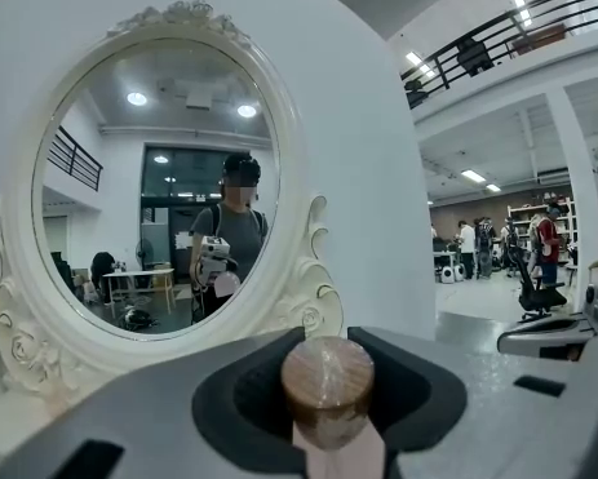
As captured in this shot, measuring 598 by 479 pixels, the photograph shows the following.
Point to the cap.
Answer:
[328, 376]

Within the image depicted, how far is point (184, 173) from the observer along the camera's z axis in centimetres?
30.3

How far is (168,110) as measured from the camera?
29.6cm

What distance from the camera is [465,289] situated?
2886mm

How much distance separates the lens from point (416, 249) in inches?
22.28

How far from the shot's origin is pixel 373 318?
0.462 meters

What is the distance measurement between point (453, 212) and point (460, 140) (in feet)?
8.212

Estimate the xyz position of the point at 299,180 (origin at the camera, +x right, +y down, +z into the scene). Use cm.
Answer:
(-0.1, -10.7, 34.2)

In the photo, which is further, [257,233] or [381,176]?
[381,176]

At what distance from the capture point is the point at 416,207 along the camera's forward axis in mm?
584

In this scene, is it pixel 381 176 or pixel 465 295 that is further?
pixel 465 295

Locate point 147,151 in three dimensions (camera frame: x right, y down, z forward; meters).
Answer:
(-0.266, -0.149, 0.281)

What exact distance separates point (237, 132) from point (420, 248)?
626 millimetres

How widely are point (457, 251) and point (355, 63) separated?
4.870m

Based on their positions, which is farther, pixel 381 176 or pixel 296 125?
pixel 381 176

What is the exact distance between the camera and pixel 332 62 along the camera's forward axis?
443mm

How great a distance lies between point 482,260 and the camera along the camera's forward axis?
3.368 metres

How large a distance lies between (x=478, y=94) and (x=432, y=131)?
0.756 m
